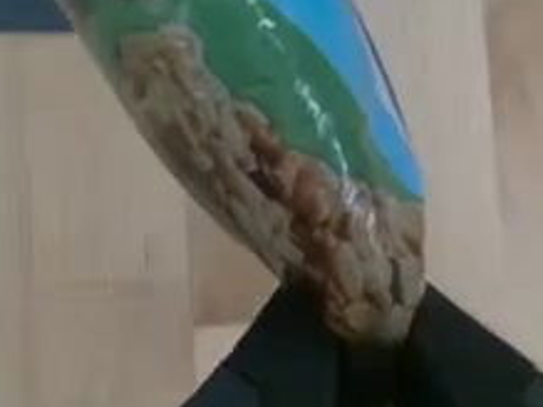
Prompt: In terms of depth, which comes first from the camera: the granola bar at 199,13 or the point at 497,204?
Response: The granola bar at 199,13 is in front.

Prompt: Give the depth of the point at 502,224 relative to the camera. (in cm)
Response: Looks like 24.0 centimetres.

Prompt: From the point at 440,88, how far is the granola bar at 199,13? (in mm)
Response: Close to 176 millimetres.

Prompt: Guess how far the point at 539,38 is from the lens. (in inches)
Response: It's 9.5 inches away.

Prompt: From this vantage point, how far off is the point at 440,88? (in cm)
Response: Around 24.1 centimetres.

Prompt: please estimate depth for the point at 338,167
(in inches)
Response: The point at 338,167 sits about 3.1 inches away.

